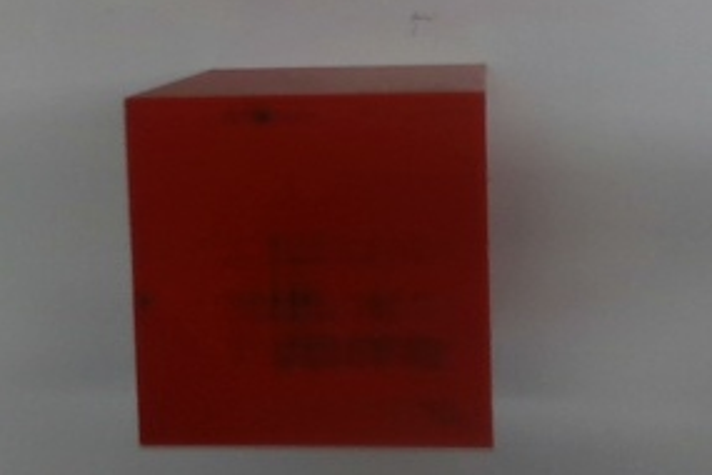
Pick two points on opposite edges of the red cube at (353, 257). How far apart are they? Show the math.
Physical size ≈ 4.5 cm
Opposite edges: (134, 262), (486, 255)
Size in pixels = √((486 - 134)² + (262 - 255)²) = 352 px
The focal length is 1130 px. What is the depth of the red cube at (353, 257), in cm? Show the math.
Depth = focal length × physical size / size in pixels = 1130 × 4.5 / 352 = 14.4 cm
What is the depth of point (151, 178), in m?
0.144
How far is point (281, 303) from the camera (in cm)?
14.4
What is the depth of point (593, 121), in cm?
19.4
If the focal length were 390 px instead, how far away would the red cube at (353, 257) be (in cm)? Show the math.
Depth = focal length × physical size / size in pixels = 390 × 4.5 / 352 = 5.0 cm
